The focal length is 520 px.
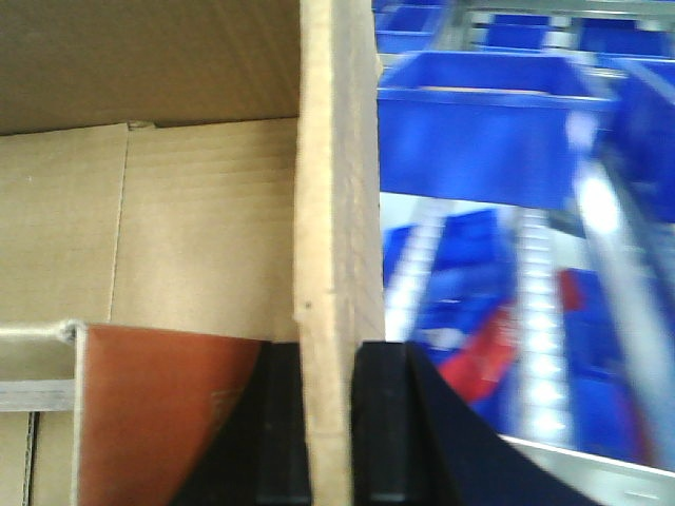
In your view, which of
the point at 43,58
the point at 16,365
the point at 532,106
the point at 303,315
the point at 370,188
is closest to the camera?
the point at 303,315

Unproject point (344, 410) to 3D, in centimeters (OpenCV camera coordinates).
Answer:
(0.1, 2.8, 8.4)

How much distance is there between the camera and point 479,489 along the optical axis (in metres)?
0.064

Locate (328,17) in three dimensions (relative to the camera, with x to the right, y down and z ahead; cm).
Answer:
(-0.2, -4.1, 9.7)

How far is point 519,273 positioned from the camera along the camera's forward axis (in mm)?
644

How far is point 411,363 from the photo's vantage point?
0.322 ft

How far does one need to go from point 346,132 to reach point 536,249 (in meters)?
0.635

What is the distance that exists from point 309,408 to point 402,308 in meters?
0.570

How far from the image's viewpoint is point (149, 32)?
20.8 cm

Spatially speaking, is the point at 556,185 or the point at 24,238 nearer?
the point at 24,238

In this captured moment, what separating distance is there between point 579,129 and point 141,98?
56.6 cm

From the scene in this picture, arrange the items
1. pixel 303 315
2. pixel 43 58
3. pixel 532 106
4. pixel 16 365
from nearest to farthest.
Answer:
pixel 303 315 → pixel 16 365 → pixel 43 58 → pixel 532 106

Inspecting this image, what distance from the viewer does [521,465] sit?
70 mm

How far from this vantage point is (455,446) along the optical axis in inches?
2.90

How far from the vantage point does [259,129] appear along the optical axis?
0.304 meters

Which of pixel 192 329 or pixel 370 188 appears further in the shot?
pixel 192 329

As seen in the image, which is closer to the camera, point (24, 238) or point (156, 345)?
point (156, 345)

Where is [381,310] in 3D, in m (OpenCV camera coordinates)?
(0.015, 0.025, 0.175)

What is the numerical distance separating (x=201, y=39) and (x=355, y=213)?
135 millimetres

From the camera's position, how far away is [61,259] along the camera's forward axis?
30.6cm

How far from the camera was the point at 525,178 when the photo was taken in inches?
28.60

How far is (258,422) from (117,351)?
35 mm

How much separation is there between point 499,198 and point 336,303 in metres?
0.702
